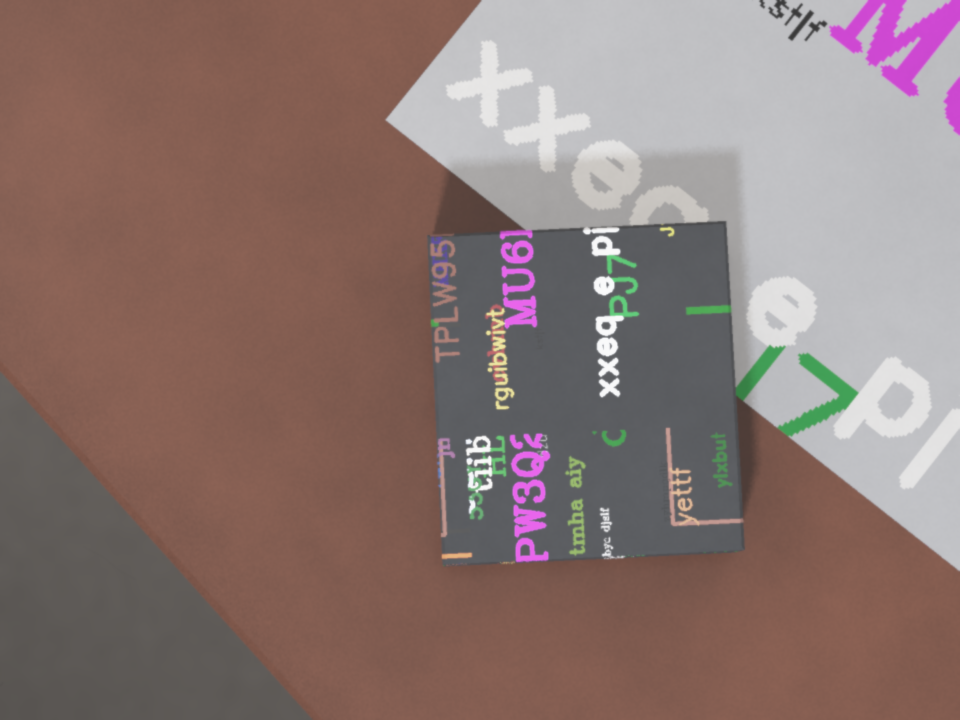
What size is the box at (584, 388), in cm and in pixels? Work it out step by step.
Physical span ~ 8.0 cm
Edges: (577, 228), (593, 558)
Apparent span = sqrt((593 - 577)**2 + (558 - 228)**2) = 330 px
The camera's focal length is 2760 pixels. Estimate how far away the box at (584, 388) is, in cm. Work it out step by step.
Distance from the camera = focal length * physical span / apparent span = 2760 * 8.0 / 330 = 66.9 cm
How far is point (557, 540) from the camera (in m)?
0.667
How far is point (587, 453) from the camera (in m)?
0.669
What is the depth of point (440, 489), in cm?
66.9
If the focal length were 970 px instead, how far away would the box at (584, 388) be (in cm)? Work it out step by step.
Distance from the camera = focal length * physical span / apparent span = 970 * 8.0 / 330 = 23.5 cm
